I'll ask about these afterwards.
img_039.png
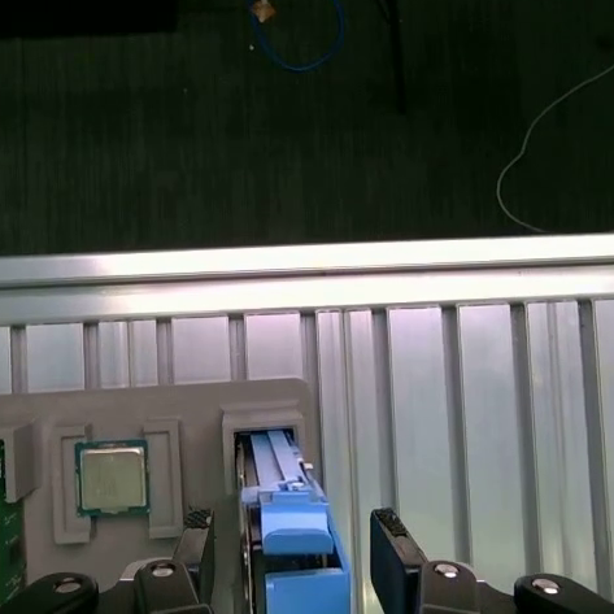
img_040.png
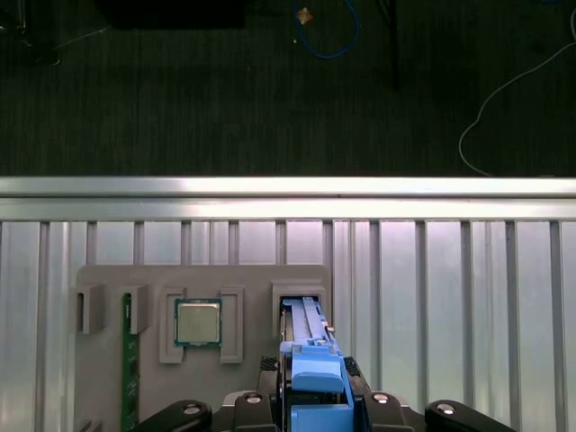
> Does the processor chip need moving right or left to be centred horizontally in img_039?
right
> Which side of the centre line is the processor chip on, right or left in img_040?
left
